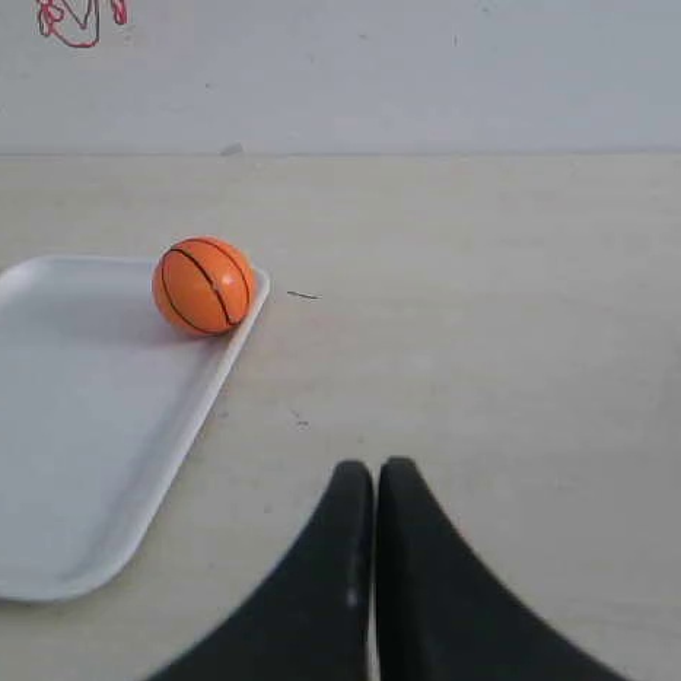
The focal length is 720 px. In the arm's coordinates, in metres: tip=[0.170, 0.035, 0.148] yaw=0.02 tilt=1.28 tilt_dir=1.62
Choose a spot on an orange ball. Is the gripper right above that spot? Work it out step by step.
Orange ball: at (203, 286)
Where the gripper would land: below the image
Offset right in the image ≈ -0.108 m
Offset up in the image ≈ 0.264 m
Image right, in the arm's axes = (cos(yaw), sin(yaw)) = (cos(0.02), sin(0.02)) = (1.000, 0.020)
Image up, in the arm's axes = (-sin(yaw), cos(yaw)) = (-0.020, 1.000)
Move = offset right · image right + offset up · image up = -0.108 · (1.000, 0.020) + 0.264 · (-0.020, 1.000) = (-0.113, 0.262) m
Goal = tip + move = (0.170, 0.035) + (-0.113, 0.262) = (0.057, 0.297) m
Length of the move = √((-0.113)² + 0.262²) = 0.285 m
Lined up (within 0.02 m)? 0.285 ≥ 0.02, so no
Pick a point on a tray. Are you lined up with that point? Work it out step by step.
Tray: at (47, 439)
Where the gripper would land: below the image
Offset right in the image ≈ -0.185 m
Offset up in the image ≈ 0.190 m
Image right, in the arm's axes = (cos(yaw), sin(yaw)) = (cos(0.02), sin(0.02)) = (1.000, 0.020)
Image up, in the arm's axes = (-sin(yaw), cos(yaw)) = (-0.020, 1.000)
Move = offset right · image right + offset up · image up = -0.185 · (1.000, 0.020) + 0.190 · (-0.020, 1.000) = (-0.189, 0.186) m
Goal = tip + move = (0.170, 0.035) + (-0.189, 0.186) = (-0.019, 0.221) m
Length of the move = √((-0.189)² + 0.186²) = 0.265 m
Lined up (within 0.02 m)? 0.265 ≥ 0.02, so no
